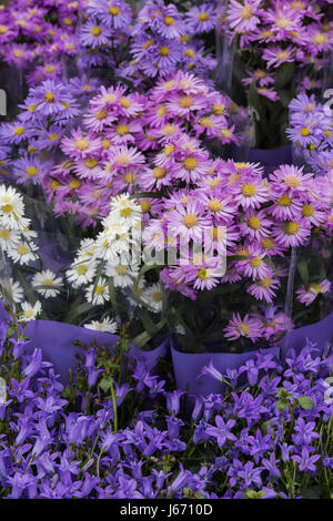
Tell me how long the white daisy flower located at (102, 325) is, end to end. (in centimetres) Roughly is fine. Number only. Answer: 3
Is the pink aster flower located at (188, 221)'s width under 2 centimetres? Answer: no
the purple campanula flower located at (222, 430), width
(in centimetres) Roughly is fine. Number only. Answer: 3
